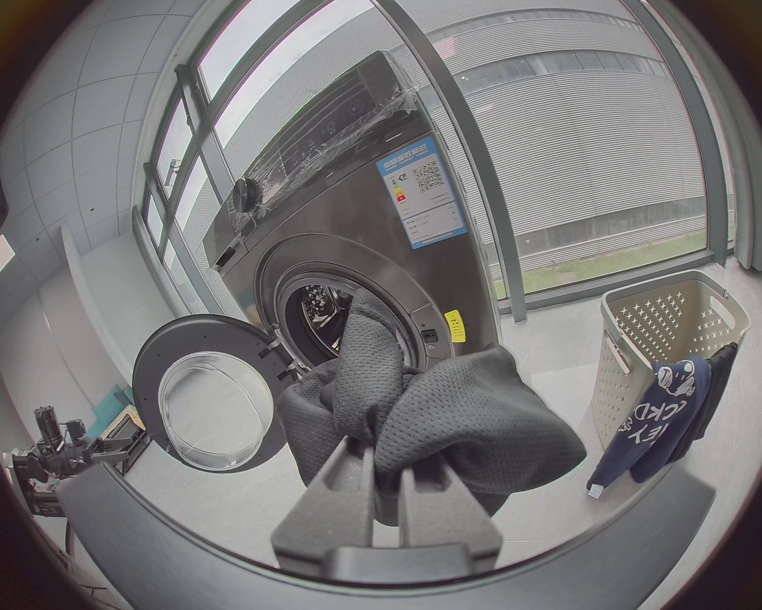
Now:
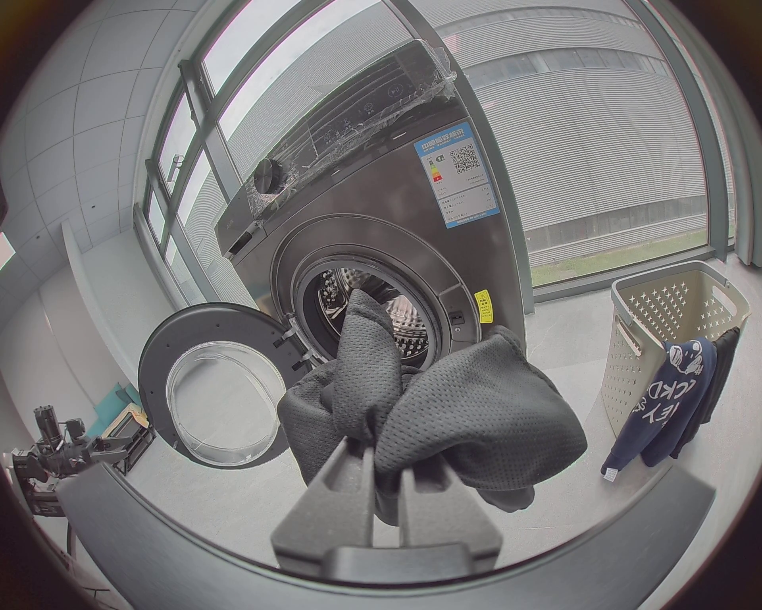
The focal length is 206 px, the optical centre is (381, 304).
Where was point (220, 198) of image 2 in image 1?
[217, 204]
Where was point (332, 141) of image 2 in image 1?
[299, 162]
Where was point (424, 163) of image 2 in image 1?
[387, 182]
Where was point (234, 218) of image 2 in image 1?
[218, 232]
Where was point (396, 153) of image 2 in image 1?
[359, 172]
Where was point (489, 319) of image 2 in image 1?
[462, 339]
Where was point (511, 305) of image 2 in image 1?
[485, 323]
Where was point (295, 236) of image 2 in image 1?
[274, 253]
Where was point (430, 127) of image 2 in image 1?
[392, 144]
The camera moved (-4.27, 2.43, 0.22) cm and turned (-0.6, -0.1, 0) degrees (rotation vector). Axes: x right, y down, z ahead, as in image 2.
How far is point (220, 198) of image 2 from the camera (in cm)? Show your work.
Match in image 1: (217, 204)
Lens distortion: too large to triangulate
Depth by eye ≈ 131.5 cm
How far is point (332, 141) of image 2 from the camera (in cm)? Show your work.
Match in image 1: (299, 162)
Lens distortion: too large to triangulate
Depth by eye ≈ 21.9 cm
